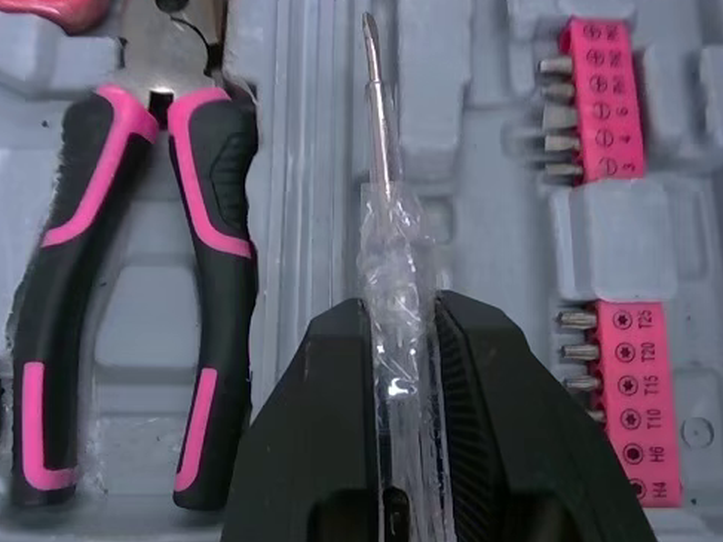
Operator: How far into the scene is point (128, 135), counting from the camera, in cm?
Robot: Approximately 14.5cm.
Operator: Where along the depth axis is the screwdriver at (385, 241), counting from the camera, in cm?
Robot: Somewhere near 10.6cm.
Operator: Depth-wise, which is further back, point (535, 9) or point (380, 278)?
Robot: Point (535, 9) is more distant.
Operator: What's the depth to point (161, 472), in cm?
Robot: Point (161, 472) sits about 14.3cm away.
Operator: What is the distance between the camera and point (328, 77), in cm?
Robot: 15.5cm.
